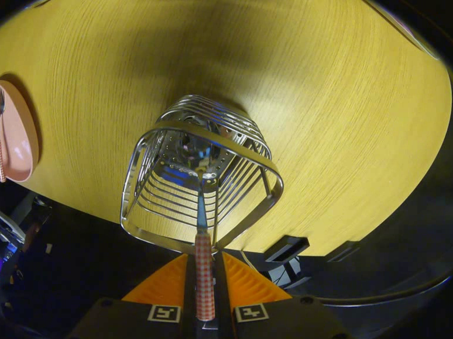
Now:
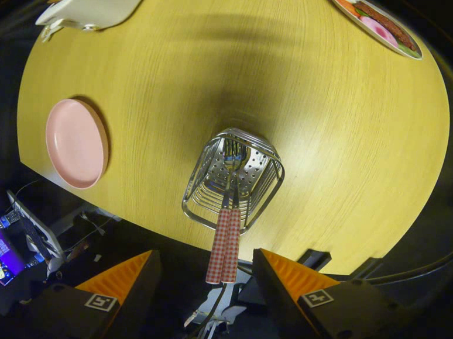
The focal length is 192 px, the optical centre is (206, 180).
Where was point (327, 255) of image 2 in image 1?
[304, 241]
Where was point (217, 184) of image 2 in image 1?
[174, 171]
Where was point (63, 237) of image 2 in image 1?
[23, 224]
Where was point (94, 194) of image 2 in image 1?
[36, 183]
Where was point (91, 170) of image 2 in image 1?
[23, 159]
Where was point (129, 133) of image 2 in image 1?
[56, 109]
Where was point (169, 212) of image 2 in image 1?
[118, 201]
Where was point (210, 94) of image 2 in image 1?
[162, 46]
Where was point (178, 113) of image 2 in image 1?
[114, 75]
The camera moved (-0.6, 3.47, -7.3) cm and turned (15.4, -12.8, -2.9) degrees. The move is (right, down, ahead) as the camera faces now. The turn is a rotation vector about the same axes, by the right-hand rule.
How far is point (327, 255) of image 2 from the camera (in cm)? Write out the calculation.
Same point in image 1: (304, 241)
Lens distortion: too large to triangulate
Estimated depth ≈ 26.2 cm
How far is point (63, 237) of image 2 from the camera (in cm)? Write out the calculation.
Same point in image 1: (23, 224)
Lens distortion: too large to triangulate
Estimated depth ≈ 74.3 cm
